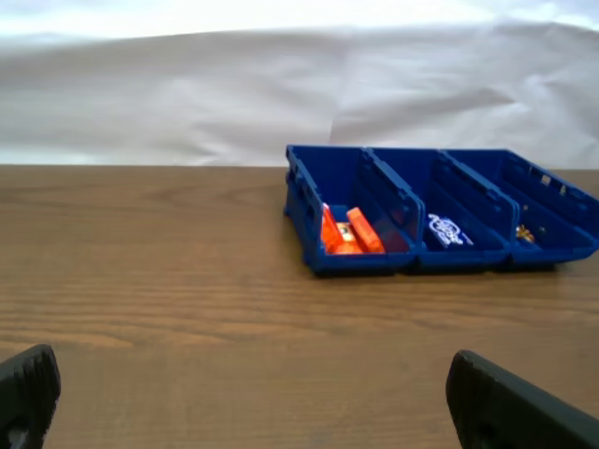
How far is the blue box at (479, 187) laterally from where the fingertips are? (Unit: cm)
22.9 cm to the right to line up with the blue box at (479, 187).
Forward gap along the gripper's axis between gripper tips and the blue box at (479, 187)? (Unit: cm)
Approximately 34.7 cm.
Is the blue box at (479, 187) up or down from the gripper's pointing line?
To aim directly at the blue box at (479, 187), the end effector must shift, in its own frame, down.
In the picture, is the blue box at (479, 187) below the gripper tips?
No.
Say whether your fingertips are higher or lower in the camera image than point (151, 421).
The fingertips are higher in the camera image.
